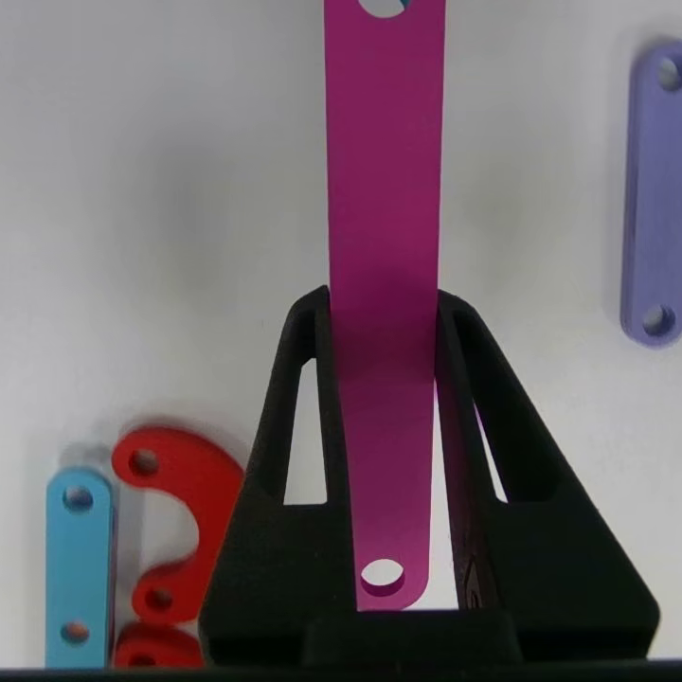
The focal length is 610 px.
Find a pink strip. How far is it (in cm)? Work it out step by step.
Location: (384, 189)
Edges: (331, 305), (437, 305)
Apparent size = 437 - 331 = 106 px
Real size ≈ 2.0 cm
Depth = focal length × real size / apparent size = 610 × 2.0 / 106 = 11.5 cm
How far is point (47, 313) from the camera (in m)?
0.190
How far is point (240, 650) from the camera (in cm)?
6.5
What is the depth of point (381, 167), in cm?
10.8
